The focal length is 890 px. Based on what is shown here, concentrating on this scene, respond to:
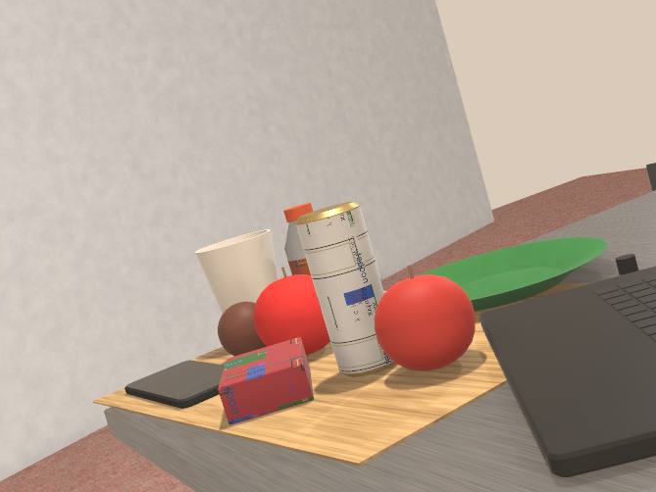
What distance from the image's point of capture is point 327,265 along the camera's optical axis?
2.255 feet

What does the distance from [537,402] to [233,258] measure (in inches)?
18.50

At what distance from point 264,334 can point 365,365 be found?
0.473ft

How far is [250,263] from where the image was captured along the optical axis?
91.4 centimetres

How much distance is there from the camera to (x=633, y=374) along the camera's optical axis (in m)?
0.496

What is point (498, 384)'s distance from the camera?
586 mm

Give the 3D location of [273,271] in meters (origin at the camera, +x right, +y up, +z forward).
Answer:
(-0.058, -0.027, 0.935)

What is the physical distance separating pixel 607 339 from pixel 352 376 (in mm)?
214

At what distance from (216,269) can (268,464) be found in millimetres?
375

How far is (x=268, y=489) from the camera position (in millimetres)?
525

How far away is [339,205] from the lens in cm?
70.6

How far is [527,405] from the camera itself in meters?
0.498

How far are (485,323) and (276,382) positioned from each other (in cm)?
17.3

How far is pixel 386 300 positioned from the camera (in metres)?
0.651

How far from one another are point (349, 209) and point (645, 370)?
269mm

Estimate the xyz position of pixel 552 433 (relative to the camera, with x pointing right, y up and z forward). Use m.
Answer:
(0.114, -0.095, 0.448)

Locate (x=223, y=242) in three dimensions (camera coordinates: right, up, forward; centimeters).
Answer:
(-11.6, 0.4, 98.2)

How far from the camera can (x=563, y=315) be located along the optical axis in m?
0.662
